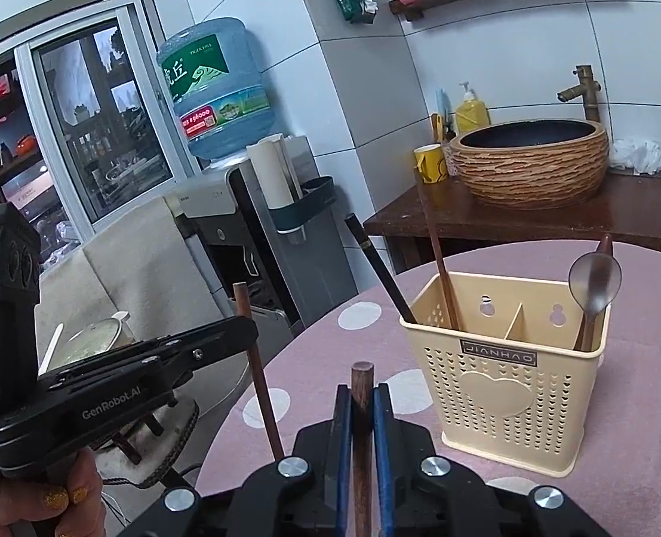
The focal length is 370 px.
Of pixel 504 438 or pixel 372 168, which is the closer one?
pixel 504 438

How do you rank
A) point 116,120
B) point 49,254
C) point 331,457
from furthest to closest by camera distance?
1. point 116,120
2. point 49,254
3. point 331,457

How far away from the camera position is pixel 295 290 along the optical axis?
3.324ft

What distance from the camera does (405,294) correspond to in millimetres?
571

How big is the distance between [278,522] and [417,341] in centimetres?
20.4

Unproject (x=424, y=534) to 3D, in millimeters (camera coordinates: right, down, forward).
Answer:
(18, 54, 58)

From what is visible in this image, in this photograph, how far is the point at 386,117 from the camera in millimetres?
974

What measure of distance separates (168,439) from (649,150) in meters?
1.307

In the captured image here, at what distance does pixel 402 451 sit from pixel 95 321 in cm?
107.9

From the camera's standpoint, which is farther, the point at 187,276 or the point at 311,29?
the point at 187,276

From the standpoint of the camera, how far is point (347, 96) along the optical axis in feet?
2.837

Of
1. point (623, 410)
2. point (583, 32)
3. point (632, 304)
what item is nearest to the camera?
point (623, 410)

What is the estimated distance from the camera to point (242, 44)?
83.6 centimetres

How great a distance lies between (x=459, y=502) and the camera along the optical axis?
2.35 inches

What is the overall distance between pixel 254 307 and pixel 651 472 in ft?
3.419

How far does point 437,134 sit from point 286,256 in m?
0.601

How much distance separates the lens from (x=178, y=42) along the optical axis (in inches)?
29.53

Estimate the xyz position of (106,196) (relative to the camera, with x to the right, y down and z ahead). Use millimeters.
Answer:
(-697, -235, 974)

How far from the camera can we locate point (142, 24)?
2.938ft

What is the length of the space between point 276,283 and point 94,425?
2.869 feet

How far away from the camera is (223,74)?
0.811m

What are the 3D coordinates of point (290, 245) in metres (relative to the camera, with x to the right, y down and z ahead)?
(-0.107, -0.061, 0.980)

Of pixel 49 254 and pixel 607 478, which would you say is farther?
pixel 49 254
